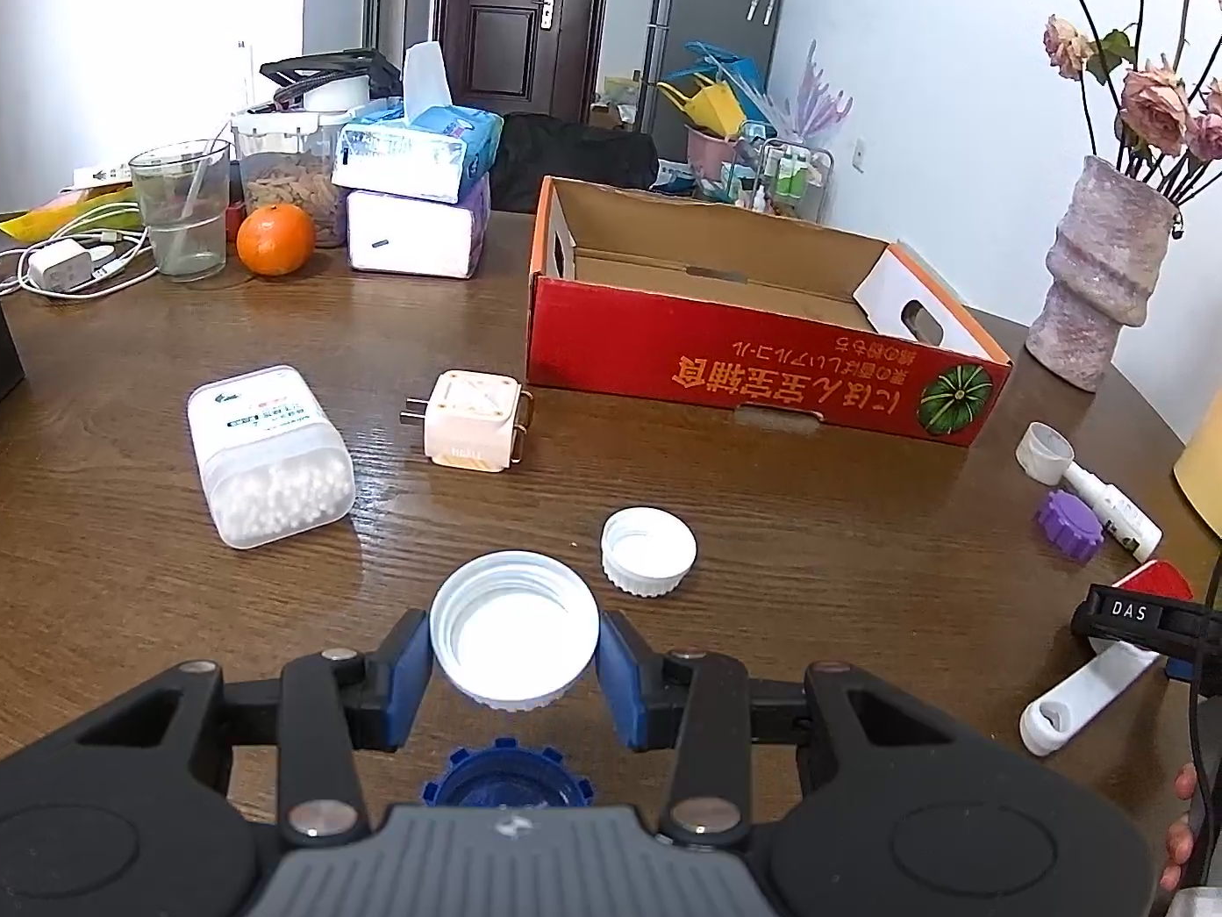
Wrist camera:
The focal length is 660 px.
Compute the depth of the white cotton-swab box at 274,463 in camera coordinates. 263 millimeters
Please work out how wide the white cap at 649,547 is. 41 millimeters
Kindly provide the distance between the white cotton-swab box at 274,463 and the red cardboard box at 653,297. 214 millimeters
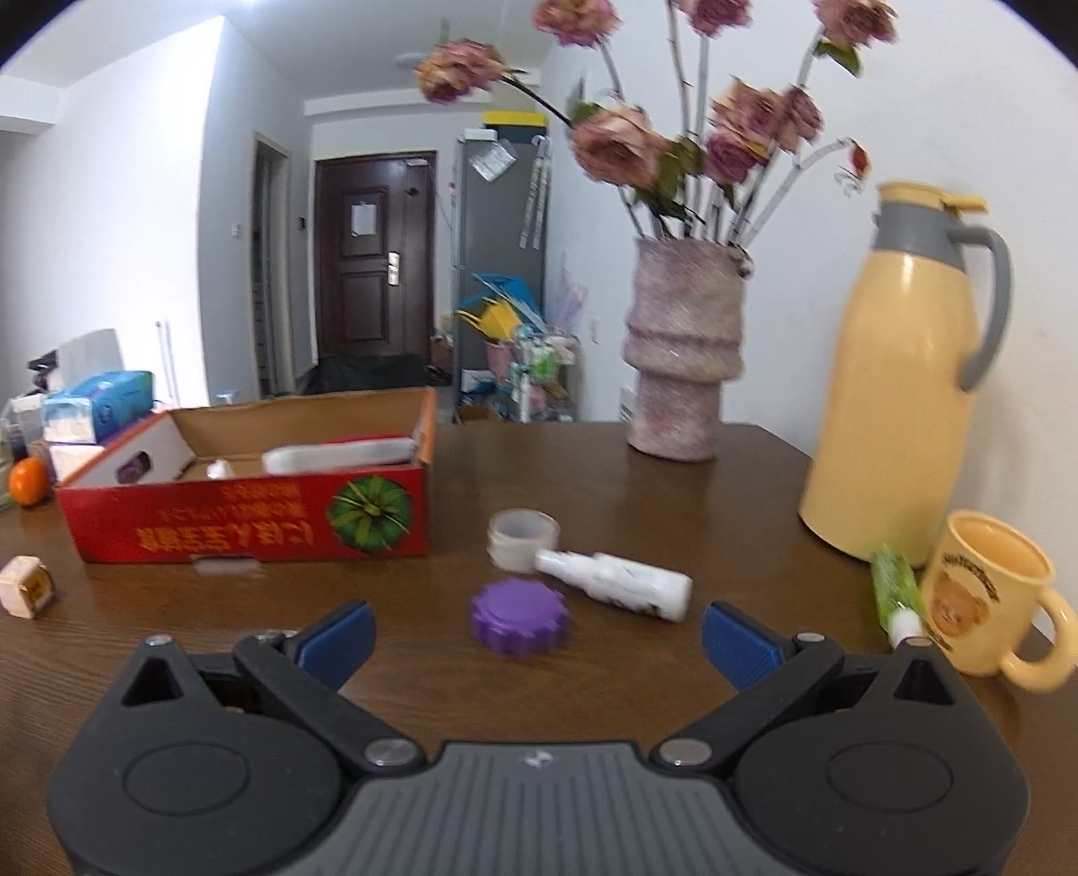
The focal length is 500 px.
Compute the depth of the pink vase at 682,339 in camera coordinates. 481 millimeters
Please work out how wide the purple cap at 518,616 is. 55 millimeters
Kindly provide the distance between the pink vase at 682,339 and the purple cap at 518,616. 342 millimeters
